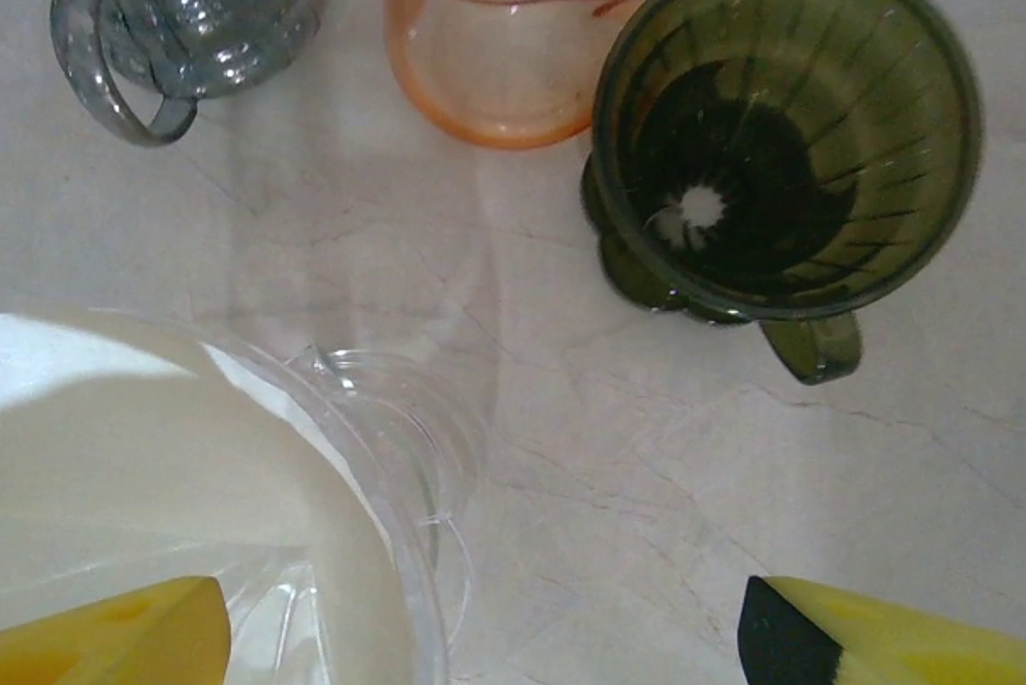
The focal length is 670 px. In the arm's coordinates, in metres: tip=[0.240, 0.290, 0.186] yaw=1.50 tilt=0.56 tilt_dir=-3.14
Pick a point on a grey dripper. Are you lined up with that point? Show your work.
Grey dripper: pixel (196, 19)
Where the gripper would land: (503, 490)
Error right in the image ≈ -0.106 m
Error up in the image ≈ 0.170 m
Image right, in the arm's axes = (cos(yaw), sin(yaw)) = (cos(1.50), sin(1.50)) = (0.071, 0.997)
Image up, in the arm's axes = (-sin(yaw), cos(yaw)) = (-0.997, 0.071)
Move = error right × image right + error up × image up = -0.106 × (0.071, 0.997) + 0.170 × (-0.997, 0.071) = (-0.177, -0.094) m
Goal = tip + move = (0.240, 0.290) + (-0.177, -0.094) = (0.063, 0.196) m
Distance to move = √((-0.177)² + (-0.094)²) = 0.200 m
Lined up (within 0.02 m)? 0.200 ≥ 0.02, so no
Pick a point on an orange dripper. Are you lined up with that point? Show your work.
Orange dripper: pixel (508, 51)
Where the gripper would land: (503, 490)
Error right in the image ≈ 0.004 m
Error up in the image ≈ 0.179 m
Image right, in the arm's axes = (cos(yaw), sin(yaw)) = (cos(1.50), sin(1.50)) = (0.071, 0.997)
Image up, in the arm's axes = (-sin(yaw), cos(yaw)) = (-0.997, 0.071)
Move = error right × image right + error up × image up = 0.004 × (0.071, 0.997) + 0.179 × (-0.997, 0.071) = (-0.178, 0.017) m
Goal = tip + move = (0.240, 0.290) + (-0.178, 0.017) = (0.062, 0.307) m
Distance to move = √((-0.178)² + 0.017²) = 0.179 m
Lined up (within 0.02 m)? 0.179 ≥ 0.02, so no
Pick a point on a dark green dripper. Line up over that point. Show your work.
Dark green dripper: pixel (780, 138)
Where the gripper would land: (503, 490)
Error right in the image ≈ 0.099 m
Error up in the image ≈ 0.125 m
Image right, in the arm's axes = (cos(yaw), sin(yaw)) = (cos(1.50), sin(1.50)) = (0.071, 0.997)
Image up, in the arm's axes = (-sin(yaw), cos(yaw)) = (-0.997, 0.071)
Move = error right × image right + error up × image up = 0.099 × (0.071, 0.997) + 0.125 × (-0.997, 0.071) = (-0.118, 0.108) m
Goal = tip + move = (0.240, 0.290) + (-0.118, 0.108) = (0.122, 0.398) m
Distance to move = √((-0.118)² + 0.108²) = 0.160 m
Lined up before the move (within 0.02 m)? 0.160 ≥ 0.02, so no
